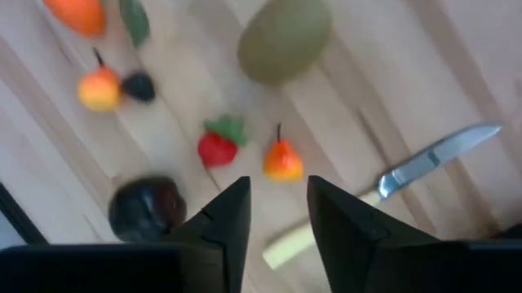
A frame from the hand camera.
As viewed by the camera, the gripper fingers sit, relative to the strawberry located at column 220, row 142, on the right.
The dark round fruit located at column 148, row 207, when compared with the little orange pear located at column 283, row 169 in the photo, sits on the left.
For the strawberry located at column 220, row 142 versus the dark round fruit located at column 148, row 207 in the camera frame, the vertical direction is up.
